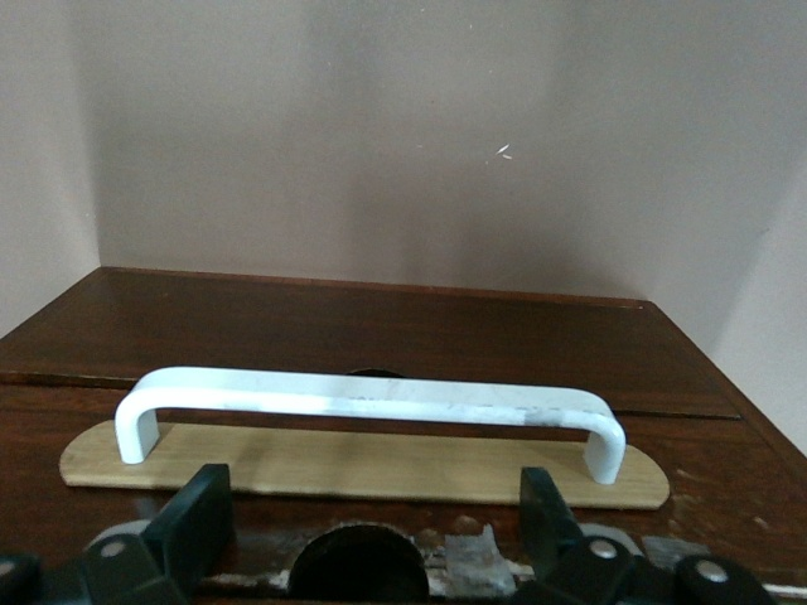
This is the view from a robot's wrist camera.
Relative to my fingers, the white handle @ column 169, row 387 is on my left.
